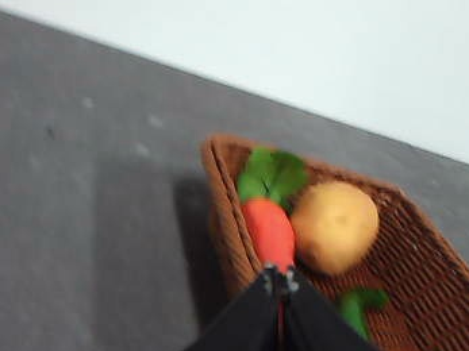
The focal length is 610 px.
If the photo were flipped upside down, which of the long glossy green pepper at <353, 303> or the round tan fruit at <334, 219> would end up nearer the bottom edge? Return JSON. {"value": "the round tan fruit"}
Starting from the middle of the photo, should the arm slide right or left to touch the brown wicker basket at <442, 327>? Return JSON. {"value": "right"}
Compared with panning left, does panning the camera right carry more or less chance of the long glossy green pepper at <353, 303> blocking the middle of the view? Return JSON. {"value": "more"}
